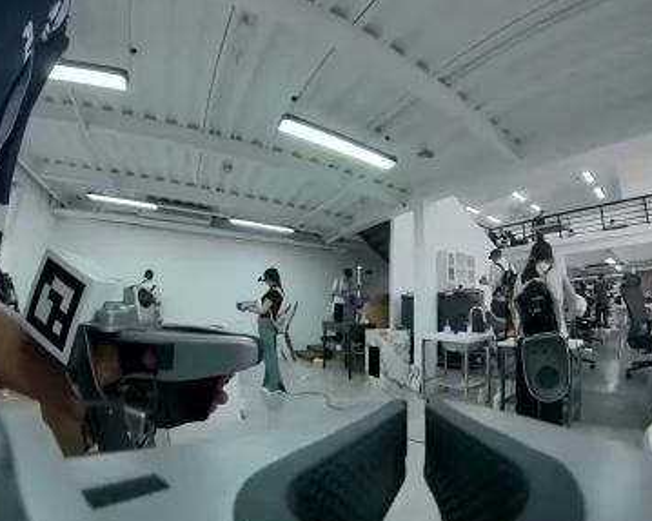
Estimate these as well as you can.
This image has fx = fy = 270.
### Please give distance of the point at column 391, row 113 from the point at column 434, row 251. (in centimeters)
210.8

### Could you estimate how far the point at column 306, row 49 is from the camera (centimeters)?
180.6

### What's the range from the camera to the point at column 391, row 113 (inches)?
94.4

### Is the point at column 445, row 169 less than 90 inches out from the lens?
No

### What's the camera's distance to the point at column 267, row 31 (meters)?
1.672

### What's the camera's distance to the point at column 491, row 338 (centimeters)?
263.7

